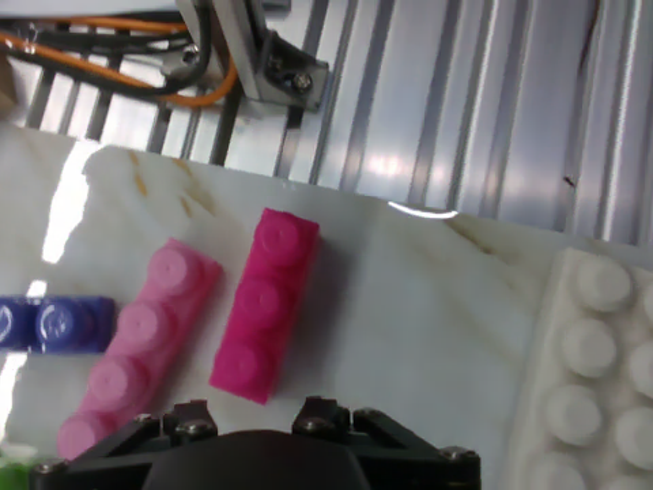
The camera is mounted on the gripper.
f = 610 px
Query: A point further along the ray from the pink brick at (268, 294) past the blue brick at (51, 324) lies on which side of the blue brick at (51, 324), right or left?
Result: left
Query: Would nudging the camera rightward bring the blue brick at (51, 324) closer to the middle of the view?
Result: no
